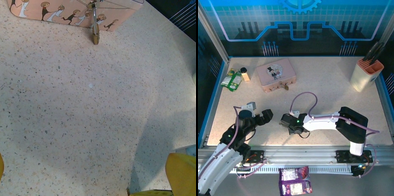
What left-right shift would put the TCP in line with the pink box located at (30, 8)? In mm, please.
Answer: 79 to the left
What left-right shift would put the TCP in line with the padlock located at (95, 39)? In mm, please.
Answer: 21 to the right
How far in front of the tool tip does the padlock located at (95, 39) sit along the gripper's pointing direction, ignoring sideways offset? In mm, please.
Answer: 274
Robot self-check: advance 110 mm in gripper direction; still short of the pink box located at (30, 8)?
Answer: yes
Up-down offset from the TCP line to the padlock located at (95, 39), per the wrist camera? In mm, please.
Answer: 35 up
